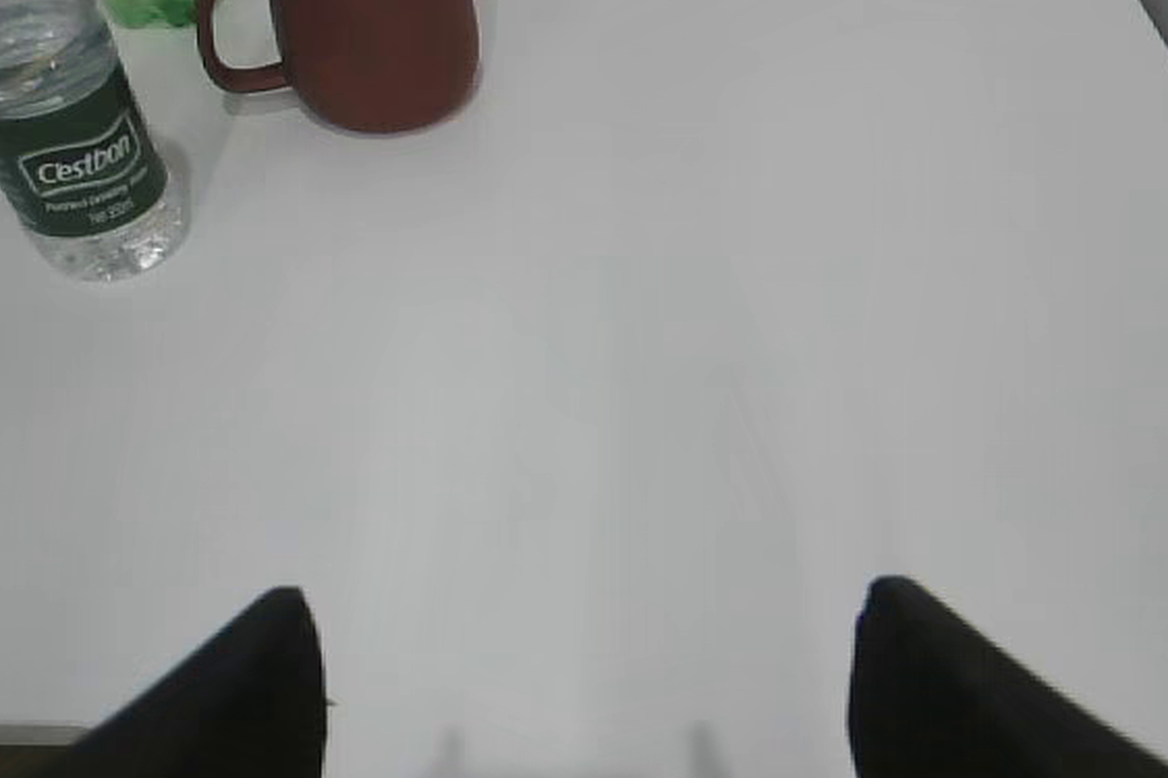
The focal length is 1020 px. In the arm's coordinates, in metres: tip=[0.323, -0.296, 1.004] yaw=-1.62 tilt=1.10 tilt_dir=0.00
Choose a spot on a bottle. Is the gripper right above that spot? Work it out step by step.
Bottle: pixel (28, 71)
Going straight down, the gripper lands: below the picture
Gap right in the picture: about -0.189 m
Gap up in the picture: about 0.256 m
Picture right, in the arm's axes = (cos(yaw), sin(yaw)) = (cos(-1.62), sin(-1.62)) = (-0.049, -0.999)
Picture up, in the arm's axes = (-sin(yaw), cos(yaw)) = (0.999, -0.049)
Move = gap right * picture right + gap up * picture up = -0.189 * (-0.049, -0.999) + 0.256 * (0.999, -0.049) = (0.265, 0.176) m
Goal = tip + move = (0.323, -0.296) + (0.265, 0.176) = (0.588, -0.120) m
Distance to move = sqrt(0.265^2 + 0.176^2) = 0.318 m
Lined up (within 0.02 m)? 0.318 >= 0.02, so no
